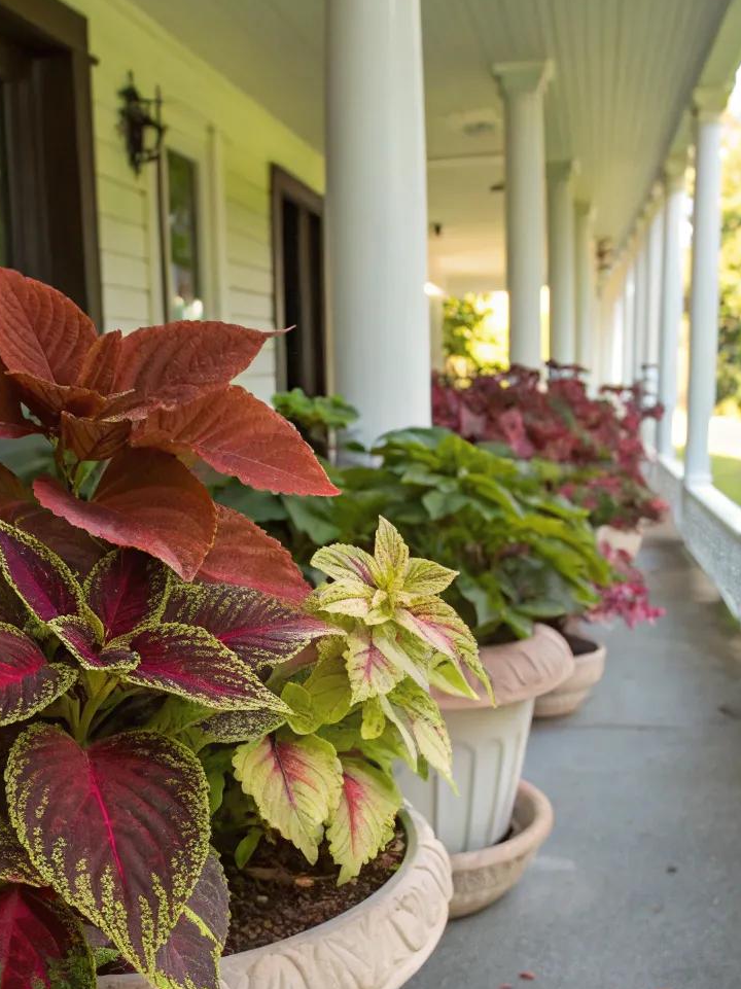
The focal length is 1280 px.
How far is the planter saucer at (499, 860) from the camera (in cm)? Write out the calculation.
Endpoints: (550, 803), (449, 915)
Physical size ~ 33.1 cm
Size in the image = sqrt((550 - 449)**2 + (915 - 803)**2) = 151 px
Depth = focal length * physical size / size in the image = 1280 * 33.1 / 151 = 280.6 cm
